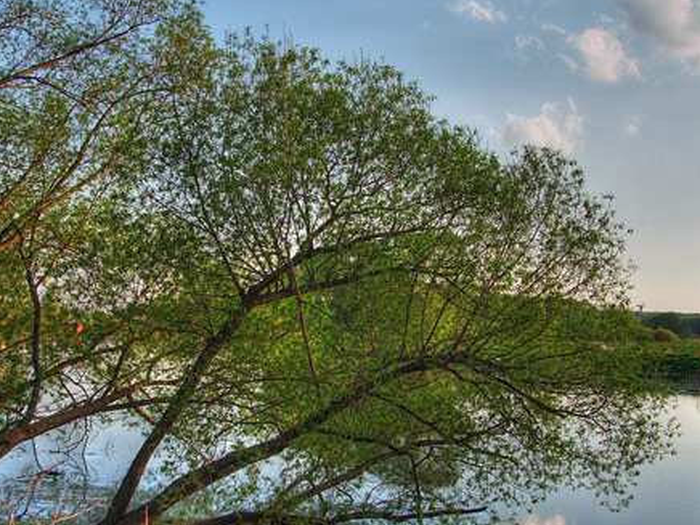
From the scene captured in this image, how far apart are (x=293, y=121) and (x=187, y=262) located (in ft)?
8.62

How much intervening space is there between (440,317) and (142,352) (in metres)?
4.97

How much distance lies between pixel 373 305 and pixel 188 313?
282cm

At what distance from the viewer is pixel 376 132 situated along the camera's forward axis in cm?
1113

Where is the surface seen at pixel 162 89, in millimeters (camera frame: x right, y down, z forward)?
(-2870, -2659, 12019)

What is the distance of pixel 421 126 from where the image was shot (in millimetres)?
11034

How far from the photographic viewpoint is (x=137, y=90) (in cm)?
1206

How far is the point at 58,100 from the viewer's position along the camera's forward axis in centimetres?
1169

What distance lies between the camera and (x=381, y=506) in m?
12.9

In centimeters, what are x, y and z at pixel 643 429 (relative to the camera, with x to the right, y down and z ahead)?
(425, 242, 1110)

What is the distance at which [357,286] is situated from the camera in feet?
38.6

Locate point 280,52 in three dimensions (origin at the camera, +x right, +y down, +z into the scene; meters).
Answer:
(-1.00, -3.01, 11.22)

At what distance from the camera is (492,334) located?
37.1ft

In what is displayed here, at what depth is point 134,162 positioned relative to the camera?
11.7 m

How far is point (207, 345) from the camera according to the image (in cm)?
1152

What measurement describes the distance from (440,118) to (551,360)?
394cm

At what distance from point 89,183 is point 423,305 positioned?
554 cm

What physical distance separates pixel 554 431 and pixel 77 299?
7.60 meters
